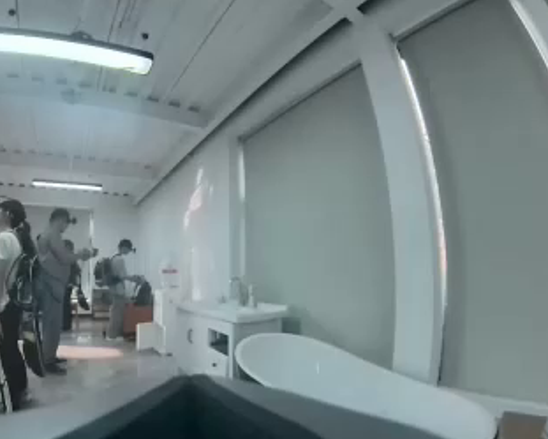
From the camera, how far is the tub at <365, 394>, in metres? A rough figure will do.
1.30 m or so.
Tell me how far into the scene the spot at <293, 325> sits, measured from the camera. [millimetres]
It's 2094 mm away.
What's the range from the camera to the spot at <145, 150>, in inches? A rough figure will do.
143 in, roughly.
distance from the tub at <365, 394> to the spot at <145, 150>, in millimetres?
Best guess: 3892 mm.
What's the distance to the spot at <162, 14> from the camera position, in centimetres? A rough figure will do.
That's 158 cm.
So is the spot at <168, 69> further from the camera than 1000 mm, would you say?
yes
